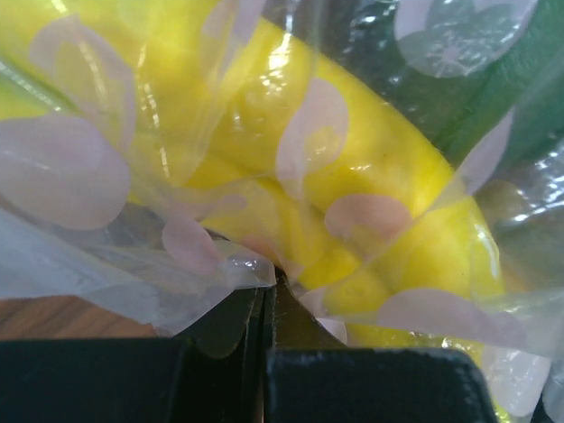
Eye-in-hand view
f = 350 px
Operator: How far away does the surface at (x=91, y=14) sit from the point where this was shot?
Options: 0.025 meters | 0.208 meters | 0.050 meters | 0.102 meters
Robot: 0.102 meters
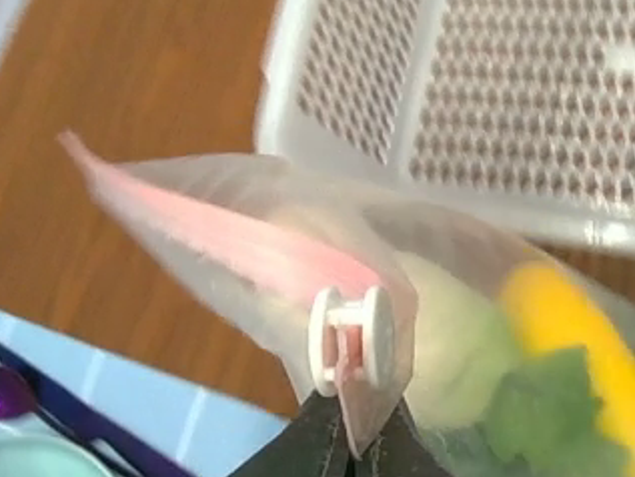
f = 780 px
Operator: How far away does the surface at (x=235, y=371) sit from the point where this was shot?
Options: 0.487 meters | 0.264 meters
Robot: 0.487 meters
